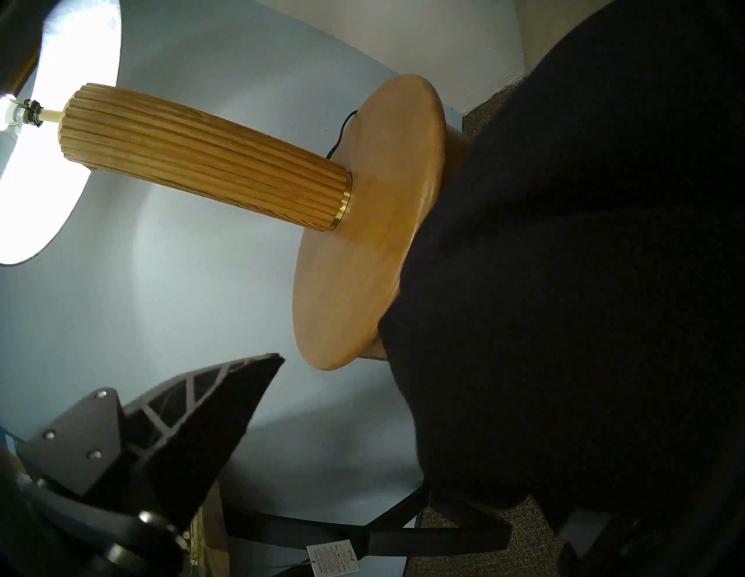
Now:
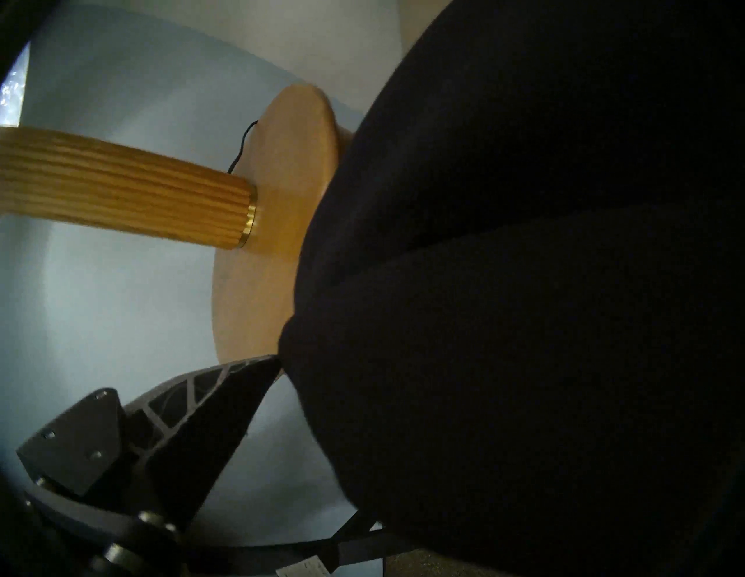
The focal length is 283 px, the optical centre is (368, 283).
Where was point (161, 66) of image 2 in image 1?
[265, 50]
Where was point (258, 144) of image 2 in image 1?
[357, 133]
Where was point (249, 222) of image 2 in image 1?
[342, 208]
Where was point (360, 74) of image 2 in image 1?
[459, 69]
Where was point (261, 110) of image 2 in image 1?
[362, 100]
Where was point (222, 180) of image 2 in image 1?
[321, 165]
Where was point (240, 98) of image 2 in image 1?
[339, 87]
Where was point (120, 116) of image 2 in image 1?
[224, 95]
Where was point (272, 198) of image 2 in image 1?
[368, 186]
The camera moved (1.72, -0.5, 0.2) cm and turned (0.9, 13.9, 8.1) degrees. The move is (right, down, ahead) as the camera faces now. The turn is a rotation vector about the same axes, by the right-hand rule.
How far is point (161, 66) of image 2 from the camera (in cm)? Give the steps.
Match in image 1: (265, 50)
Lens distortion: too large to triangulate
Depth: about 69.9 cm
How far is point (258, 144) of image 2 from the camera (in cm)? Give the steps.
Match in image 1: (357, 133)
Lens distortion: small
Without the rotation = (357, 133) rotated by (-0.9, -13.9, -8.1) degrees = (265, 140)
Shift in x = 265 - 258 = 7 px, too small to triangulate
Depth: about 47.3 cm
